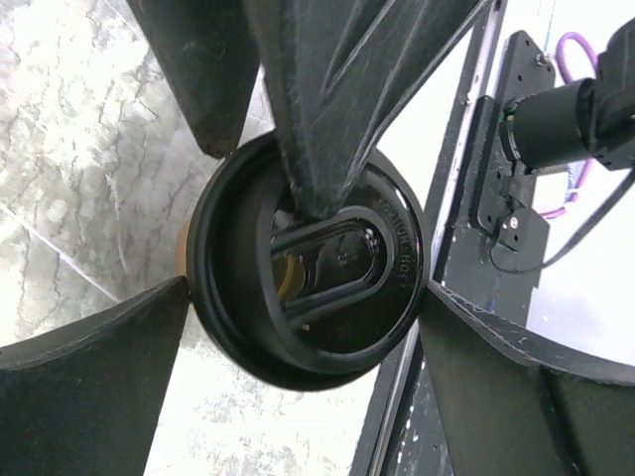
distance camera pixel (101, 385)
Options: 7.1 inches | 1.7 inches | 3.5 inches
3.5 inches
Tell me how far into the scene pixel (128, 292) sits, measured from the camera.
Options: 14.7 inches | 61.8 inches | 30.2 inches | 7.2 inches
7.2 inches
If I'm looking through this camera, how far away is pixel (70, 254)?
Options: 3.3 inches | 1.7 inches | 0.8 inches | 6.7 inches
6.7 inches
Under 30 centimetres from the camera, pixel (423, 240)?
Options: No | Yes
Yes
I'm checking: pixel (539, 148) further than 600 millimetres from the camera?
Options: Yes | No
No
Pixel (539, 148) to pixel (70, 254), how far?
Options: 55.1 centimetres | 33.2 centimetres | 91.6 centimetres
33.2 centimetres
